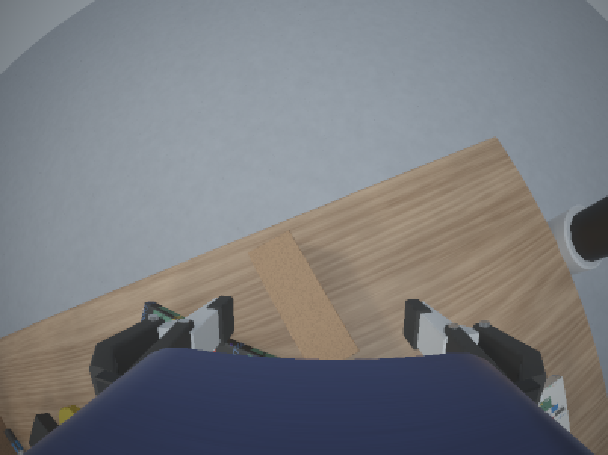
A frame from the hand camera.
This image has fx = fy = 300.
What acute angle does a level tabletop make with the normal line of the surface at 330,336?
90°
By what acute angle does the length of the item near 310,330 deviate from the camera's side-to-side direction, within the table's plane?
61°
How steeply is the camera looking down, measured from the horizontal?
72°
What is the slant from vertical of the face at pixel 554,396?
90°
